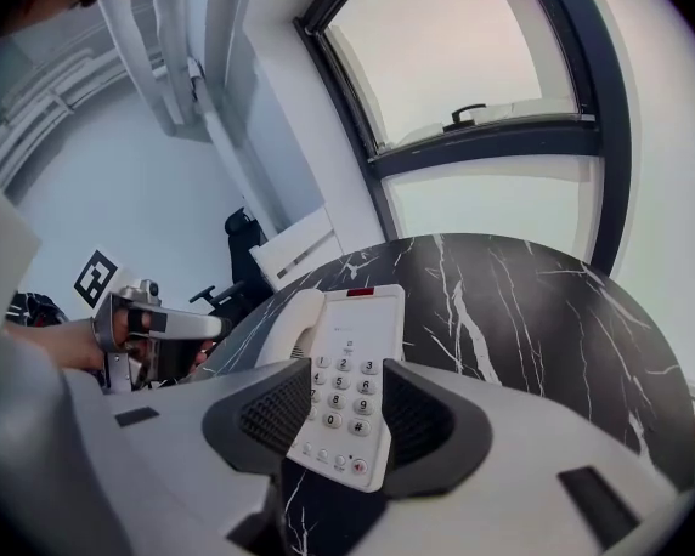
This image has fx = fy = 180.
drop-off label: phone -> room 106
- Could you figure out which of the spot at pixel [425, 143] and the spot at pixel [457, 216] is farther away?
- The spot at pixel [457, 216] is the more distant one.
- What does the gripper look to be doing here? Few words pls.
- Gripping or reaching for a phone
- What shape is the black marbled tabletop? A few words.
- Rounded, with a curved edge
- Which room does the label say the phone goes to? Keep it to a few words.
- Room 106
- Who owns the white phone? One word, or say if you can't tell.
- Unknown
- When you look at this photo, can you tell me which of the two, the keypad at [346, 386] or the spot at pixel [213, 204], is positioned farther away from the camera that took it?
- The more distant is the spot at pixel [213, 204].
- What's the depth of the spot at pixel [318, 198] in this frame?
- Close to 79.5 centimeters.
